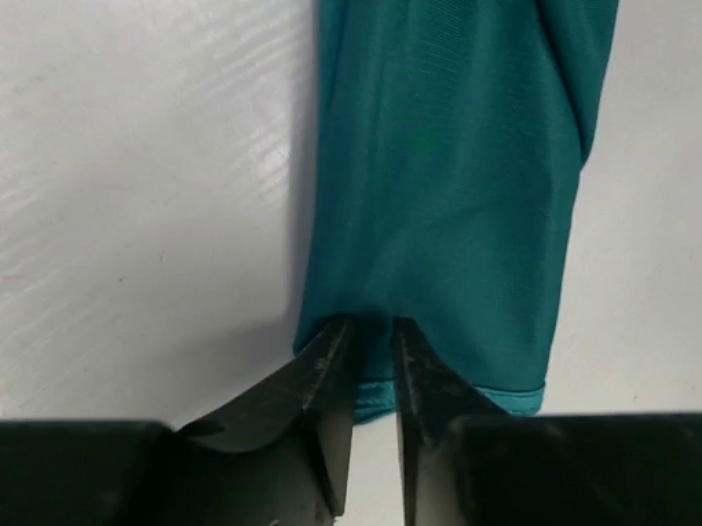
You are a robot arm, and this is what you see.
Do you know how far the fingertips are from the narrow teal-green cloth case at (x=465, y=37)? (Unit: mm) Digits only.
82

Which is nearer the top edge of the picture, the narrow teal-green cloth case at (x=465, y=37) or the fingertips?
the narrow teal-green cloth case at (x=465, y=37)

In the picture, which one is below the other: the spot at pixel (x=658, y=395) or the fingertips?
the spot at pixel (x=658, y=395)

